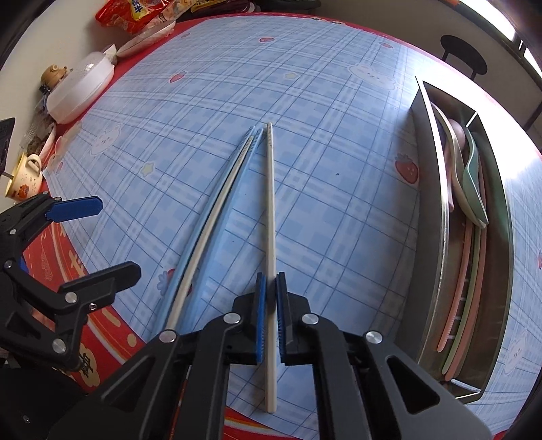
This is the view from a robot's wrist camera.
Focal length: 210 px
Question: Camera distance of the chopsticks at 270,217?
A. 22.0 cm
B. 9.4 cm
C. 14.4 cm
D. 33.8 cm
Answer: C.

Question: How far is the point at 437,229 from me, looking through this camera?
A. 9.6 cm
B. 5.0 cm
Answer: A.

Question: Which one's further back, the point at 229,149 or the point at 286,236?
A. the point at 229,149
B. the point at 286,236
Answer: A.

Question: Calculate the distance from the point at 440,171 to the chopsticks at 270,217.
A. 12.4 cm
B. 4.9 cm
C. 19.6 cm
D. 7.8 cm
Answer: A.

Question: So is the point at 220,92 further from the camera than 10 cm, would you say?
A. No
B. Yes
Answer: B.

